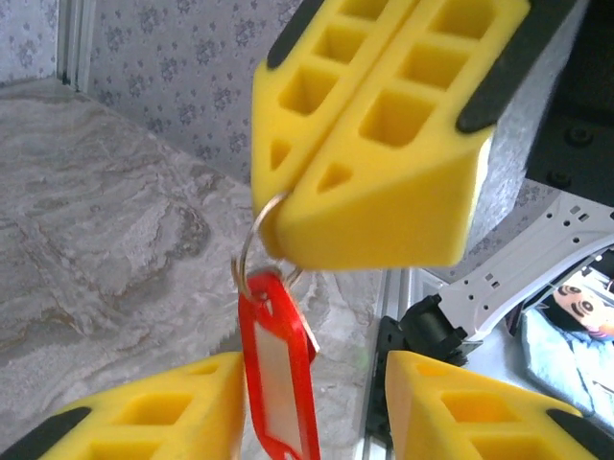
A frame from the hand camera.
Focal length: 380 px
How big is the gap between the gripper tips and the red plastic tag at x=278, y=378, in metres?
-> 0.015 metres
